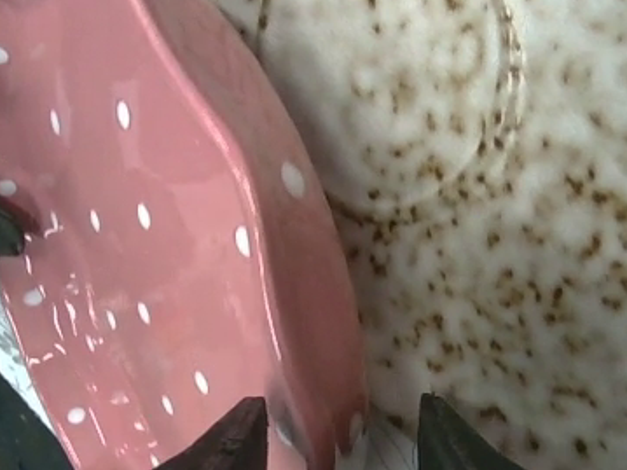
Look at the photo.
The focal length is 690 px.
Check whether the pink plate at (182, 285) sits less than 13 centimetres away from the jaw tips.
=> yes
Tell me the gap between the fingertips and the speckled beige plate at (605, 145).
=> About 7.5 centimetres from the speckled beige plate at (605, 145).
